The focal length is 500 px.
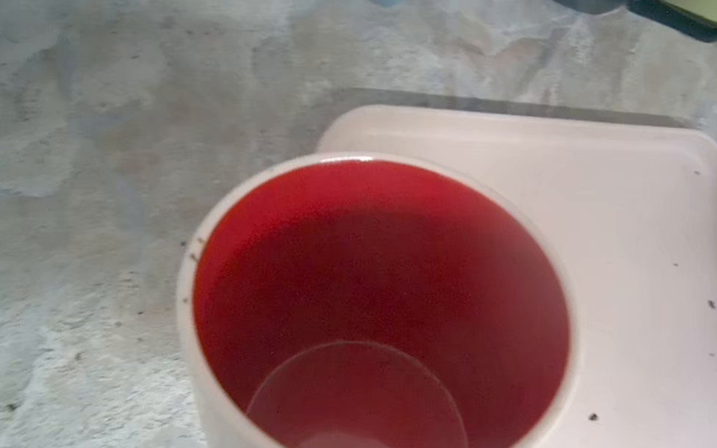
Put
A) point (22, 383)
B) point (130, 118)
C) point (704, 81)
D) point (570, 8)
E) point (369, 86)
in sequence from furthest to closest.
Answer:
point (704, 81)
point (570, 8)
point (369, 86)
point (130, 118)
point (22, 383)

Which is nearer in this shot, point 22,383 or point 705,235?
point 22,383

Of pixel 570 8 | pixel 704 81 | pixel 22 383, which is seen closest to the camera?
pixel 22 383

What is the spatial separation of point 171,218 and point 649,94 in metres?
0.280

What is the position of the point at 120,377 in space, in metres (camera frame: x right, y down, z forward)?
(-0.090, 0.056, 0.191)

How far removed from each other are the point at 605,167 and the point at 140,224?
0.240 metres

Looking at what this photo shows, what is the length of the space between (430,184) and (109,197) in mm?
133

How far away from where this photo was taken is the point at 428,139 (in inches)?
9.63

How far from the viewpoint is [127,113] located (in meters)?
0.209

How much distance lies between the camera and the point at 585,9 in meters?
0.285

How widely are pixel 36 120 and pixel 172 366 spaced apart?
3.82 inches

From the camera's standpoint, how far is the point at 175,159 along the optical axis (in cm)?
21.1

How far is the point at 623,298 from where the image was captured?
0.891 feet

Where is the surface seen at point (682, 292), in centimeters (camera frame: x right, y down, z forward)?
(20.1, 4.0, 28.7)

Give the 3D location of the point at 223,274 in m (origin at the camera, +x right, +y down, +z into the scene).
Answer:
(-0.030, 0.012, 0.116)

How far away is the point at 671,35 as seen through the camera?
317mm

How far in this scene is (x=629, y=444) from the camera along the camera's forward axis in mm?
259

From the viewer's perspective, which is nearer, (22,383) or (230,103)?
(22,383)

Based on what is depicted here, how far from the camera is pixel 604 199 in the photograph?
277mm

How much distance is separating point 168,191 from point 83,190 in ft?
0.095

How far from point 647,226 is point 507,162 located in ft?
0.342

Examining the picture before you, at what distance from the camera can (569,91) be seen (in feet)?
0.929
